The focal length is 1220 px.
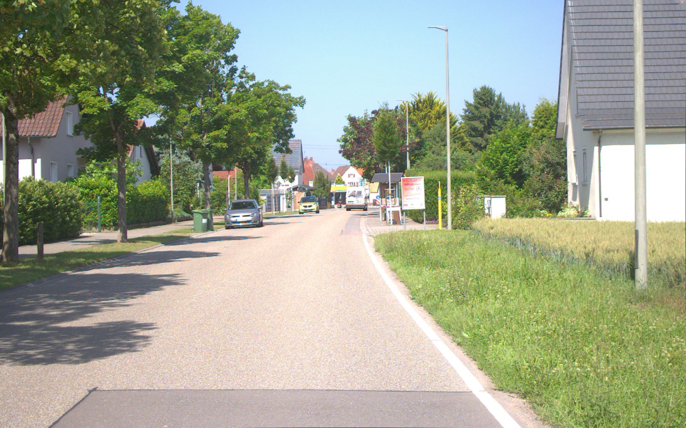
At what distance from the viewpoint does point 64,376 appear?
1036cm

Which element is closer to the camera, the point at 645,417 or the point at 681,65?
the point at 645,417

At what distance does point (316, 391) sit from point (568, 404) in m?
2.06

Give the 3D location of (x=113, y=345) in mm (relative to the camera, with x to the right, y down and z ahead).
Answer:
(-2269, 1349, 12204)

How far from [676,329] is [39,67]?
16.6m

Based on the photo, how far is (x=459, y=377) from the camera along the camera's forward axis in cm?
1027

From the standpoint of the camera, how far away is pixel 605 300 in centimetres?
1520

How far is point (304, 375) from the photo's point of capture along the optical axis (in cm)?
1031

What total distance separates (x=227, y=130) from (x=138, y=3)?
114 ft

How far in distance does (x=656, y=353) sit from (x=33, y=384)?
5102 millimetres

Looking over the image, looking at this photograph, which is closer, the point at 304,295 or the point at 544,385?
the point at 544,385

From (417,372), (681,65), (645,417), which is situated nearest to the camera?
(645,417)

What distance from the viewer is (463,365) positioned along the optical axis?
11004 mm

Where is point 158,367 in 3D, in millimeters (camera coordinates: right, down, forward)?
(-1583, 1366, 10662)

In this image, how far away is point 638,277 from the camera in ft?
60.2

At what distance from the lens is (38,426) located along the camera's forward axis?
815cm

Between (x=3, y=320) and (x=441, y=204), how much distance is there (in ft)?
146

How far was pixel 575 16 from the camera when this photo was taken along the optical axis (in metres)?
51.9

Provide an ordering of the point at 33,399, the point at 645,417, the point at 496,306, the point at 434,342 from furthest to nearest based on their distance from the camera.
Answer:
1. the point at 496,306
2. the point at 434,342
3. the point at 33,399
4. the point at 645,417

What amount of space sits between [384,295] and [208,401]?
9546 millimetres

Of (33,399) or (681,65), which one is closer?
(33,399)

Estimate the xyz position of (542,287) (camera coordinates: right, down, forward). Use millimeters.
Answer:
(2736, 1052, 16614)

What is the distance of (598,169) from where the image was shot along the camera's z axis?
49.3 m
